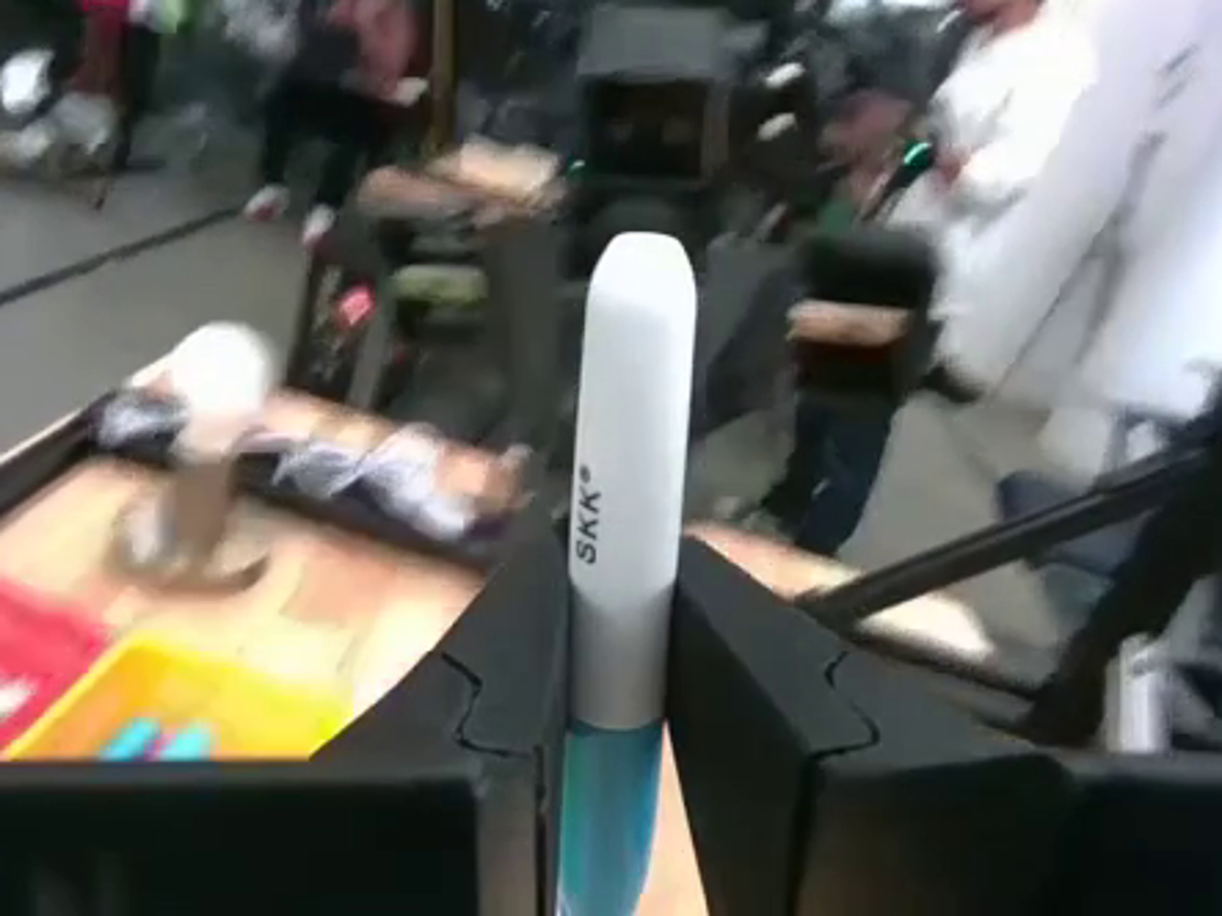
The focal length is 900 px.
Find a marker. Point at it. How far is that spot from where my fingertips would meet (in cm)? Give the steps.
Where the fingertips would meet: pixel (618, 584), depth ≈ 11.0 cm
Marker: pixel (635, 368), depth ≈ 8.4 cm
Ahead = object depth − fingertip depth = 8.4 − 11.0 = -2.6 cm
Right of the fingertips ≈ -0.1 cm
Down from the fingertips ≈ -2.5 cm
Straight-line distance = √(ahead² + right² + down²) = √((-2.6)² + (-0.1)² + (-2.5)²) = 3.6 cm
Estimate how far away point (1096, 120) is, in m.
3.583
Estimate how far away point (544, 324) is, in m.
0.272
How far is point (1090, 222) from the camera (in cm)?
387.9
